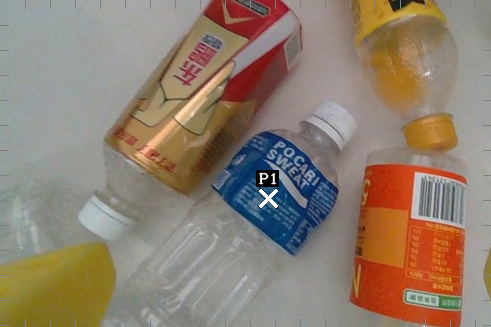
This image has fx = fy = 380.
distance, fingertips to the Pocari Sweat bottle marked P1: 0.105 meters.
